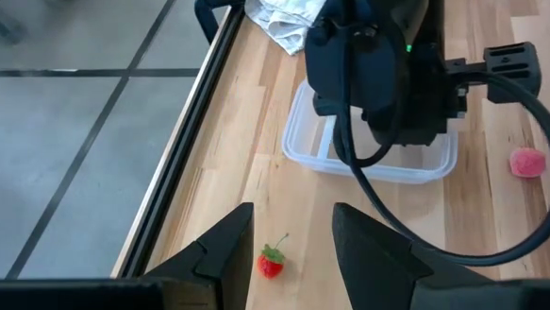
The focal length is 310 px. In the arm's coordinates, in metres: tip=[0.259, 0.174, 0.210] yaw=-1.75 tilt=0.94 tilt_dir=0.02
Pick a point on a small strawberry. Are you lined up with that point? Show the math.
Small strawberry: pixel (272, 258)
Where the gripper would land if it went straight down: (343, 305)
Error right in the image ≈ -0.066 m
Error up in the image ≈ 0.047 m
Image right, in the arm's axes = (cos(yaw), sin(yaw)) = (cos(-1.75), sin(-1.75)) = (-0.178, -0.984)
Image up, in the arm's axes = (-sin(yaw), cos(yaw)) = (0.984, -0.178)
Move = error right × image right + error up × image up = -0.066 × (-0.178, -0.984) + 0.047 × (0.984, -0.178) = (0.058, 0.057) m
New position = tip + move = (0.259, 0.174) + (0.058, 0.057) = (0.317, 0.231) m
Distance to move = √(0.058² + 0.057²) = 0.081 m
Lined up (within 0.02 m)? 0.081 ≥ 0.02, so no
